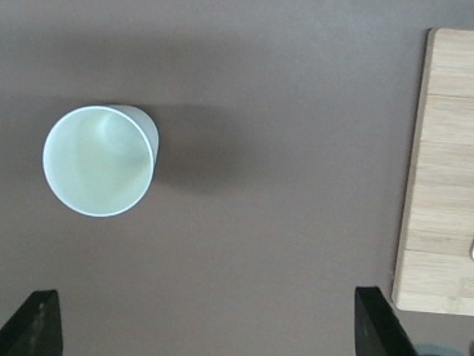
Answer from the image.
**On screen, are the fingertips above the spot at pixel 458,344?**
Yes.

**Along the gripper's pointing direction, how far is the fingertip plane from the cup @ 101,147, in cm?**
Approximately 24.8 centimeters.

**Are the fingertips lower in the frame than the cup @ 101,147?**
Yes.

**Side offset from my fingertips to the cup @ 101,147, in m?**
0.101 meters left.

